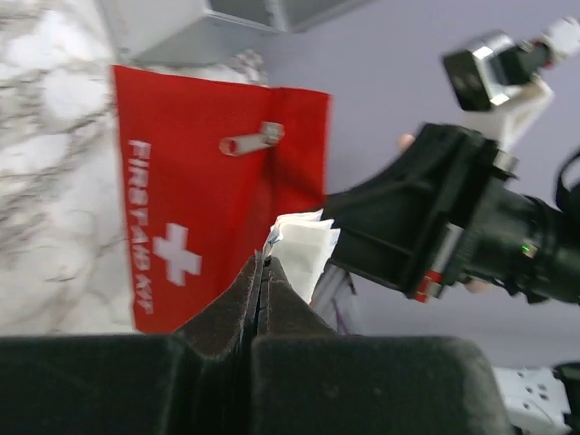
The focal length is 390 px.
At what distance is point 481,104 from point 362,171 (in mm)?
478

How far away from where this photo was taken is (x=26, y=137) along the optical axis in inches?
11.82

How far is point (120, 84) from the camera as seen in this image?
0.218 meters

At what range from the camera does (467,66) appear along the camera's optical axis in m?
0.232

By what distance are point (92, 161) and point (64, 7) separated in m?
0.144

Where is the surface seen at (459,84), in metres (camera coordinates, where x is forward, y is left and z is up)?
(0.250, -0.108, 0.085)

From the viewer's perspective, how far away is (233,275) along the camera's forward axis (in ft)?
0.690

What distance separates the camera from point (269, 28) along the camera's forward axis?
443 millimetres

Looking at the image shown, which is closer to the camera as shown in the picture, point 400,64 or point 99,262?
point 99,262

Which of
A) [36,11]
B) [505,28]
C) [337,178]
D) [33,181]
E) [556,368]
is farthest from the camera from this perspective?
[337,178]

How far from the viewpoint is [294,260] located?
152mm

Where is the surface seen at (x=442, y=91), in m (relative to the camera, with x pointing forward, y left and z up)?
(0.622, -0.241, 0.199)

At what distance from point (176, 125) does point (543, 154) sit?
1.935 feet

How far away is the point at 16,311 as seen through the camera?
0.897 ft

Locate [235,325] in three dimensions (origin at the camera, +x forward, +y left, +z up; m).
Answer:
(0.083, 0.011, -0.023)

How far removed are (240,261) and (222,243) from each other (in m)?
0.016

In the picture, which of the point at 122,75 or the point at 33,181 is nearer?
the point at 122,75

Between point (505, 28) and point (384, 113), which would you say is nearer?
point (505, 28)

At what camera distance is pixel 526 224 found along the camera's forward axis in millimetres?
233

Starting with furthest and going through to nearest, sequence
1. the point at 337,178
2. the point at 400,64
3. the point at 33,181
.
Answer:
the point at 337,178, the point at 400,64, the point at 33,181

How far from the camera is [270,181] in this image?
0.224 m

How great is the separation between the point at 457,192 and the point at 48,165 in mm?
305

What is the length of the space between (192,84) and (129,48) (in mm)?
227
